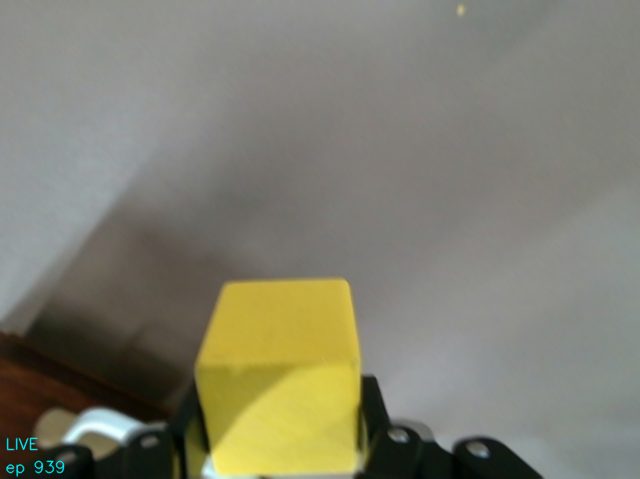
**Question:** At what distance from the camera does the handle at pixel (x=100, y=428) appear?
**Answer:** The camera is 30.0cm from the handle at pixel (x=100, y=428).

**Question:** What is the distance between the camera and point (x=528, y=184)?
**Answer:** Depth: 37.5cm.

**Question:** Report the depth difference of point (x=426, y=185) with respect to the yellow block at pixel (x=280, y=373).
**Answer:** About 24.6cm further away.

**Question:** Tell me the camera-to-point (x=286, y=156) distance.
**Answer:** Its depth is about 35.5cm.

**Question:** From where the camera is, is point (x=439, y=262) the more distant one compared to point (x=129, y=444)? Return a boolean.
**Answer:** True

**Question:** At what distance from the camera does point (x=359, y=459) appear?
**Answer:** Point (x=359, y=459) sits about 14.2cm away.

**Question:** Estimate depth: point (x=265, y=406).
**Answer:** It's 13.1cm away.

